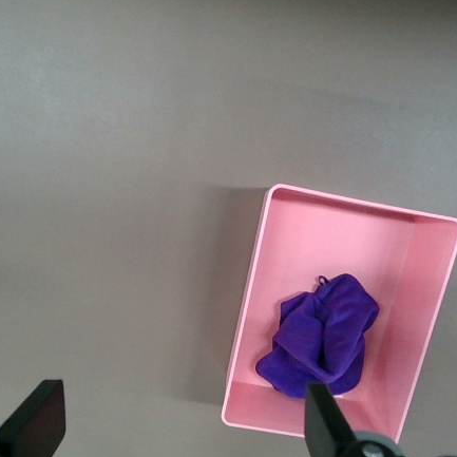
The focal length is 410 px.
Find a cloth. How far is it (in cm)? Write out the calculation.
Location: (317, 341)
Edge pixels: (297, 397), (348, 275)
Apparent size = √((348 - 297)² + (397 - 275)²) = 132 px
Actual size ≈ 19.5 cm
Distance = focal length · actual size / apparent size = 410 · 19.5 / 132 = 60.6 cm
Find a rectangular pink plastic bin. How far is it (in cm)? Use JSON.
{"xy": [315, 234], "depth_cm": 59.0}
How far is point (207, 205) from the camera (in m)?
0.58
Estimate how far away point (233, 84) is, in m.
0.55
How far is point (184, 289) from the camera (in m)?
0.60
